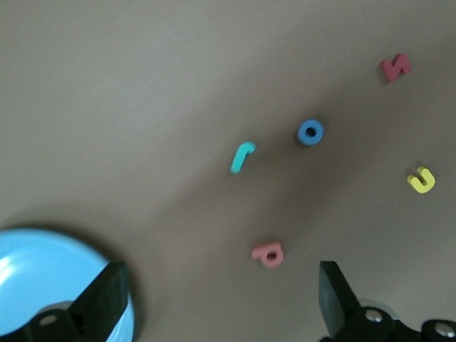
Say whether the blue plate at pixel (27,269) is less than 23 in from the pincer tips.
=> Yes
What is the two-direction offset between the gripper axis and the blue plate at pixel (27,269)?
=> 8.4 in to the left, then 3.2 in down
